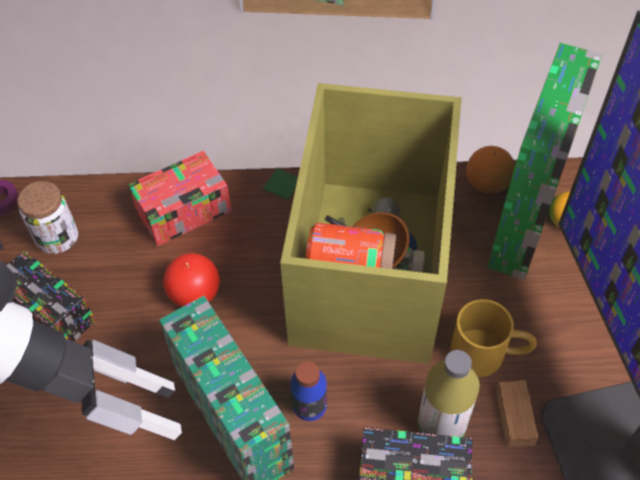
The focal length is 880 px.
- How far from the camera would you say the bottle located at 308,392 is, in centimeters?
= 111.6
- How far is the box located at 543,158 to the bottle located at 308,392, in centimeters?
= 41.3
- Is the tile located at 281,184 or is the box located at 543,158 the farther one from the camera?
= tile
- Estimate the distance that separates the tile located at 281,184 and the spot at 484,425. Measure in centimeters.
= 49.3
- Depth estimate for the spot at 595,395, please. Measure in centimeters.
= 118.6
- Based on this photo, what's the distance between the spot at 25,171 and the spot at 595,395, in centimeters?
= 163.4
